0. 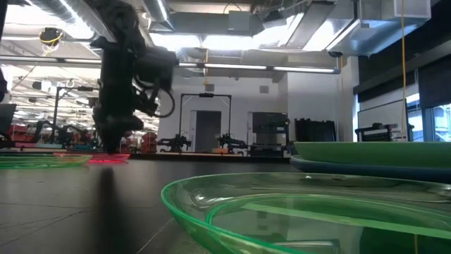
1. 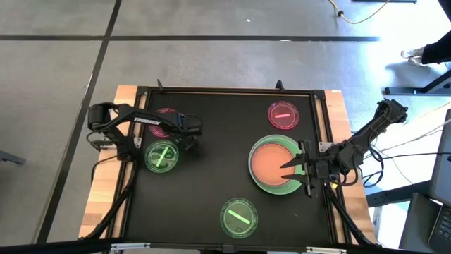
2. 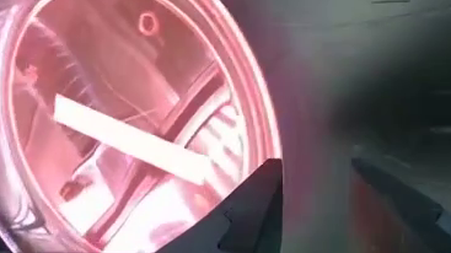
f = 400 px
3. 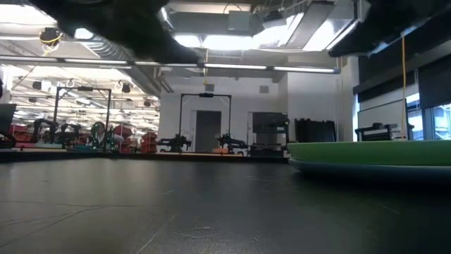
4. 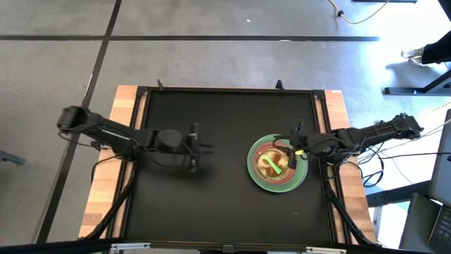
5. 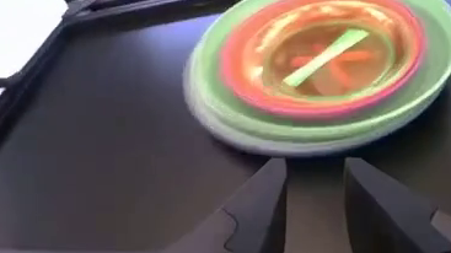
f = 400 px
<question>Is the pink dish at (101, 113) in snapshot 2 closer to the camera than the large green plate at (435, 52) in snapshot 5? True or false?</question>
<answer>True</answer>
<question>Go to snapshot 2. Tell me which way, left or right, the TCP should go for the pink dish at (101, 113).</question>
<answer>Left</answer>
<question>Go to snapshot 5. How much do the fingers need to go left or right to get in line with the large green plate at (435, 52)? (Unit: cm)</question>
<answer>14 cm to the right</answer>
